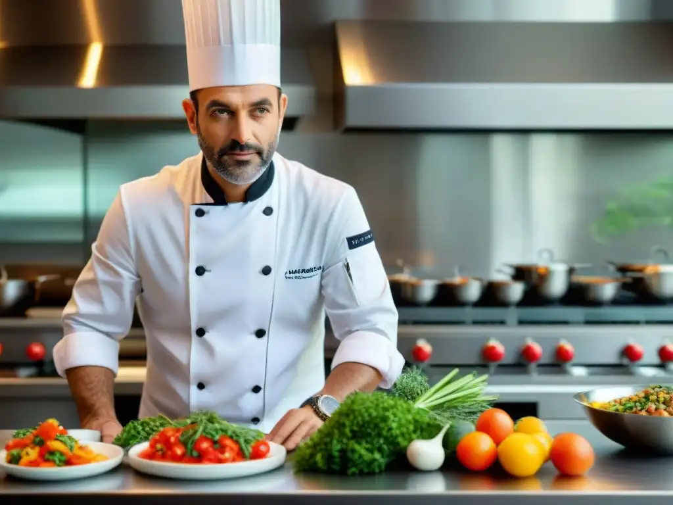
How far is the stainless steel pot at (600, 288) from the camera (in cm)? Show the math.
Edge pixels: (570, 281), (621, 287)
Actual span ≈ 20.3 cm
Span in the image = sqrt((621 - 570)^2 + (287 - 281)^2) = 51 px
Focal length ≈ 880 px
Depth = focal length * actual span / span in the image = 880 * 20.3 / 51 = 350.3 cm
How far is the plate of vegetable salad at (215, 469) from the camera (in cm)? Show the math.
Edge pixels: (125, 458), (284, 462)
Actual span ≈ 26.0 cm
Span in the image = sqrt((284 - 125)^2 + (462 - 458)^2) = 159 px
Depth = focal length * actual span / span in the image = 880 * 26.0 / 159 = 143.9 cm
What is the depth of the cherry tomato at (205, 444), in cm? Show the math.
Edge pixels: (193, 446), (214, 446)
Actual span ≈ 3.4 cm
Span in the image = 214 - 193 = 21 px
Depth = focal length * actual span / span in the image = 880 * 3.4 / 21 = 142.5 cm
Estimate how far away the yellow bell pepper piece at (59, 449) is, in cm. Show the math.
Edge pixels: (44, 444), (72, 453)
Actual span ≈ 4.8 cm
Span in the image = sqrt((72 - 44)^2 + (453 - 444)^2) = 29 px
Depth = focal length * actual span / span in the image = 880 * 4.8 / 29 = 145.7 cm
